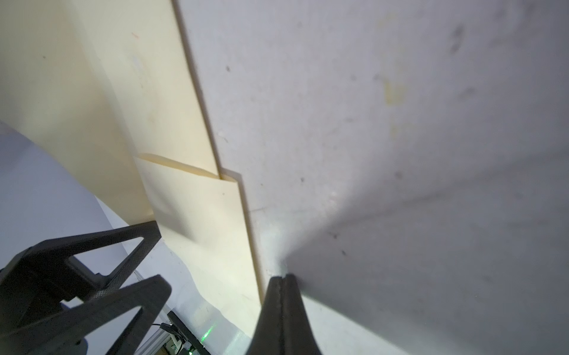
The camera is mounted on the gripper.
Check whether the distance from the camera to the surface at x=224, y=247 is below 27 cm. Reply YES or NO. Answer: YES
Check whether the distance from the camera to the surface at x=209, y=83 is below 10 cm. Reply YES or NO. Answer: YES
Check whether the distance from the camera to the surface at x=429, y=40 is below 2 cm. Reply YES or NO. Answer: NO
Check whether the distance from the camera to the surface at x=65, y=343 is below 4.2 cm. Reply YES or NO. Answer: NO
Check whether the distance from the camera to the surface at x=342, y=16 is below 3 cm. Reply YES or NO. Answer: NO
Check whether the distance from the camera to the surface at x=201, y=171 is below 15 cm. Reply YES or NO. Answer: YES
